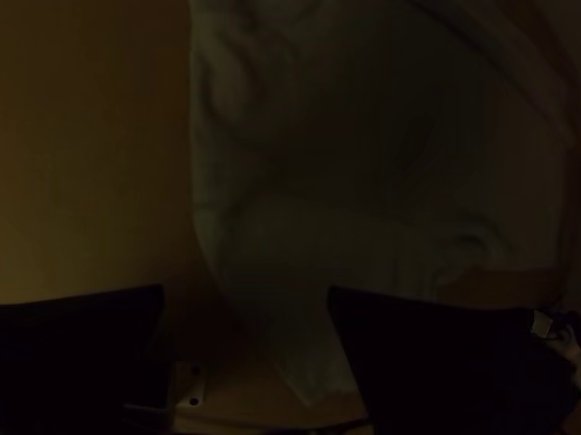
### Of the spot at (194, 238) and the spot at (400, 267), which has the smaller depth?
The spot at (194, 238)

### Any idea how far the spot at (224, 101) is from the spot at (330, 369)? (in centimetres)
23.6 cm

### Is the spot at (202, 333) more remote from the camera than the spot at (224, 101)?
Yes

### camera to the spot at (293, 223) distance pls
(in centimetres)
18.9 cm

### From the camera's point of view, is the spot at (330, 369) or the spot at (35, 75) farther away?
The spot at (330, 369)

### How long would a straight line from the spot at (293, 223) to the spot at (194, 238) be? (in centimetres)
6.6 cm

